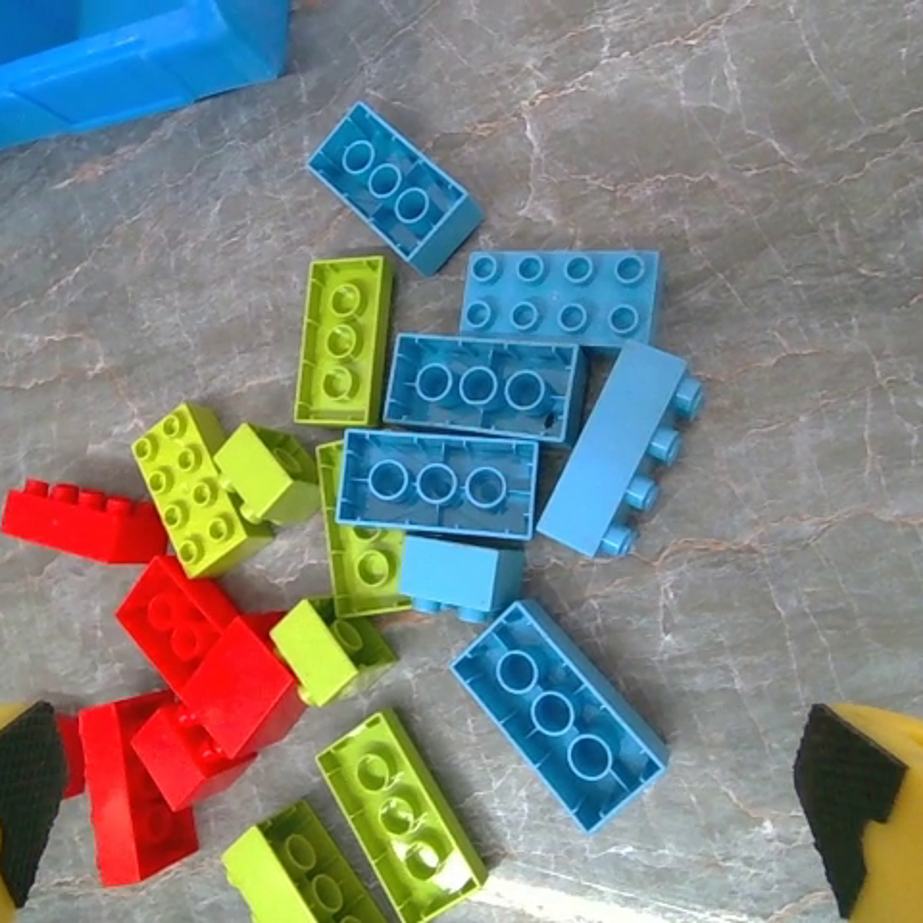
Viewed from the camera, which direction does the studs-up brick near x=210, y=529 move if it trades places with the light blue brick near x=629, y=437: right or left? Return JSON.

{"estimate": "right"}

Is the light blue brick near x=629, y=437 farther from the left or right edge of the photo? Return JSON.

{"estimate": "left"}

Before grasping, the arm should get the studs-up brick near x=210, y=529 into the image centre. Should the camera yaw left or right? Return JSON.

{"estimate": "left"}

